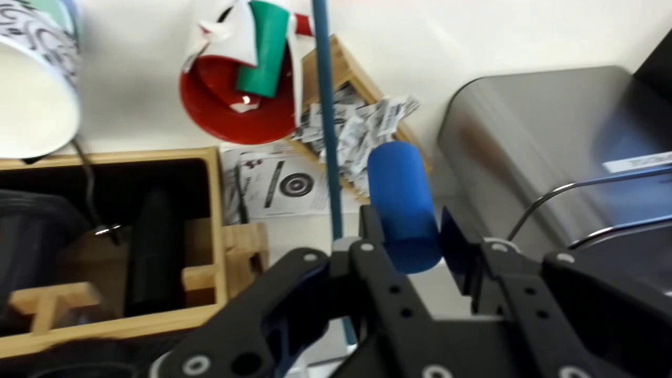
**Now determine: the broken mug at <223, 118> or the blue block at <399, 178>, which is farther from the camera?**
The farther one is the broken mug.

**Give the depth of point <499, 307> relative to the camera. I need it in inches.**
It's roughly 3.9 inches from the lens.

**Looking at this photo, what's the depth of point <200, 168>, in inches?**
16.3 inches or so.

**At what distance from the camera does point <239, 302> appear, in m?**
Its depth is about 0.098 metres.

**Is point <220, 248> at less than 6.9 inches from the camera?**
no

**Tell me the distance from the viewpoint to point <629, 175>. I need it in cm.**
34.1 centimetres, roughly.

